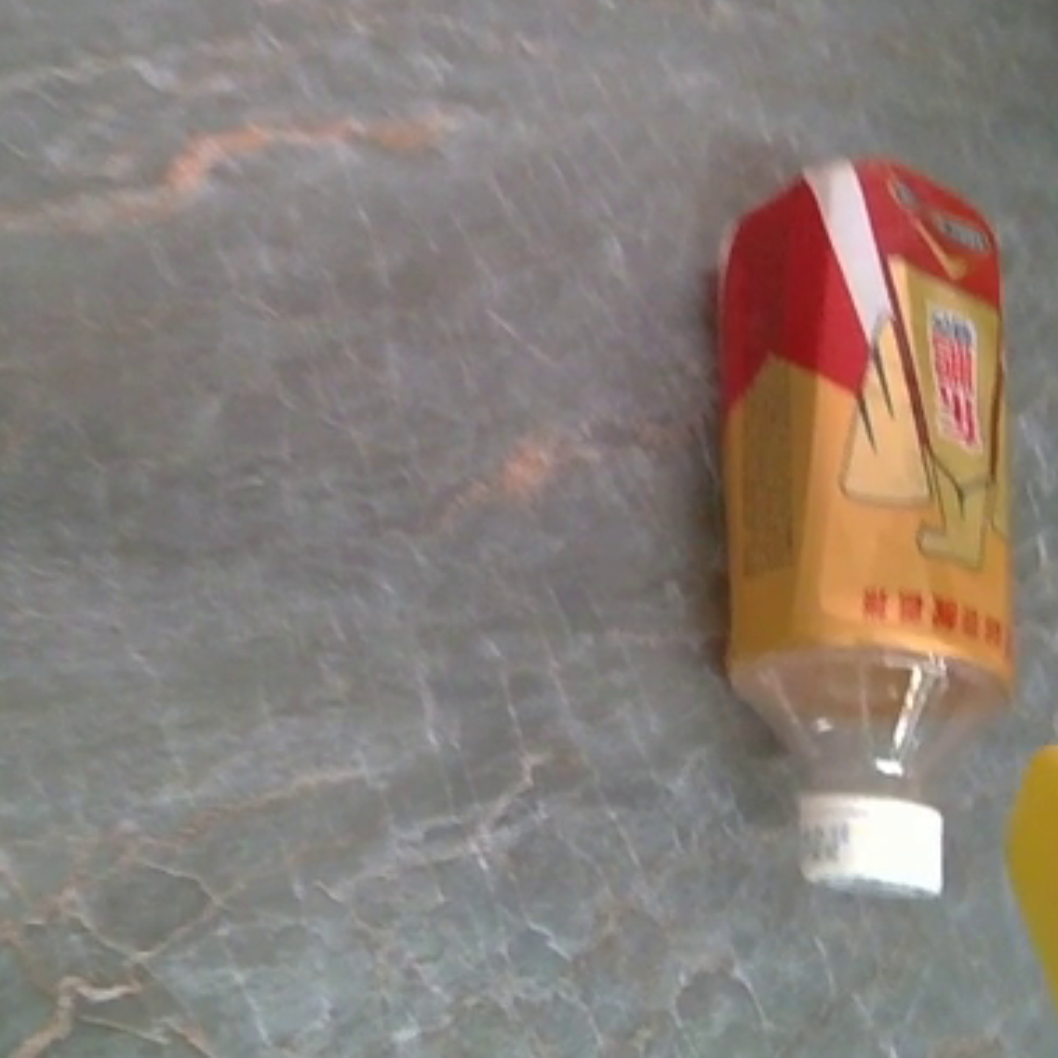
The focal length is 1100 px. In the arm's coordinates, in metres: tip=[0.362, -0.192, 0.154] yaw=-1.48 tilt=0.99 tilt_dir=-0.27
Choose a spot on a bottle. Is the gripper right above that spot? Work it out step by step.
Bottle: at (858, 283)
Where the gripper would land: (116, 859)
Error right in the picture ≈ 0.155 m
Error up in the picture ≈ 0.135 m
Picture right, in the arm's axes = (cos(yaw), sin(yaw)) = (cos(-1.48), sin(-1.48)) = (0.091, -0.996)
Picture up, in the arm's axes = (-sin(yaw), cos(yaw)) = (0.996, 0.091)
Move = error right × picture right + error up × picture up = 0.155 × (0.091, -0.996) + 0.135 × (0.996, 0.091) = (0.149, -0.142) m
Goal = tip + move = (0.362, -0.192) + (0.149, -0.142) = (0.511, -0.334) m
Length of the move = √(0.149² + (-0.142)²) = 0.206 m
Lined up (within 0.02 m)? 0.206 ≥ 0.02, so no
